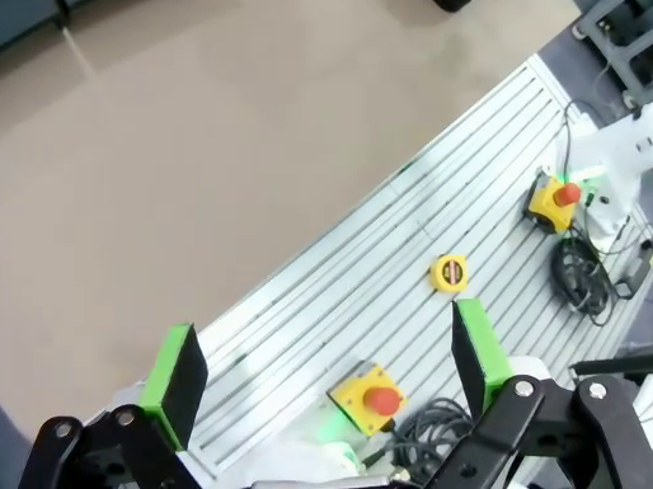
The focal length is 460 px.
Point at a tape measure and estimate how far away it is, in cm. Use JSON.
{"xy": [449, 272], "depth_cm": 70.5}
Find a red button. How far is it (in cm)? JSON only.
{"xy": [377, 399], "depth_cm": 54.2}
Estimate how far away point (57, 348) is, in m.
0.40
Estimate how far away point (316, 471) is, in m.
0.48
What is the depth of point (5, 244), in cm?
40.9
